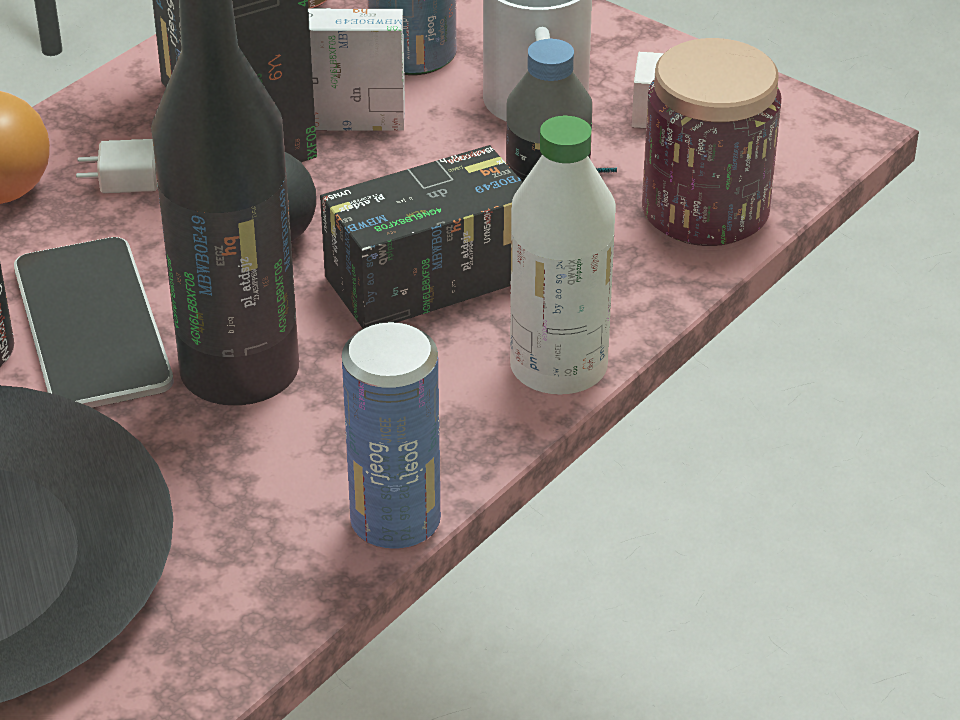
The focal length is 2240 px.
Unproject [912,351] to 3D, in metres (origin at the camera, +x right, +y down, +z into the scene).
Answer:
(0.494, -0.010, 2.562)

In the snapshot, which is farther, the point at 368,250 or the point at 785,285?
the point at 785,285

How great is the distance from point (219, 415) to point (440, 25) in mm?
406

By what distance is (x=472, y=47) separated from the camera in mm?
1704

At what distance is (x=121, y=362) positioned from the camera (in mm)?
1415

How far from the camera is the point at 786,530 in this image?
2.345m

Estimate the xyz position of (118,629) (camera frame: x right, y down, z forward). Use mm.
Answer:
(-198, 148, 1228)

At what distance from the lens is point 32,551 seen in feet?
4.248

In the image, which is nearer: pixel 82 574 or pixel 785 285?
pixel 82 574

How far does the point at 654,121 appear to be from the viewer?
147.7 centimetres

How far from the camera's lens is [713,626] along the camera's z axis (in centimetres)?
224.3

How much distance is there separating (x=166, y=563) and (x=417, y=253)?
0.882 feet

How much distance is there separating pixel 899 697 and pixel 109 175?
1017 millimetres

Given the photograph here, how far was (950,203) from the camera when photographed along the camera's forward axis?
9.105ft

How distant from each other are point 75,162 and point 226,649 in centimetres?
48.3

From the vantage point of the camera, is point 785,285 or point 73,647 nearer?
point 73,647

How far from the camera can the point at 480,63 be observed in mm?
1687
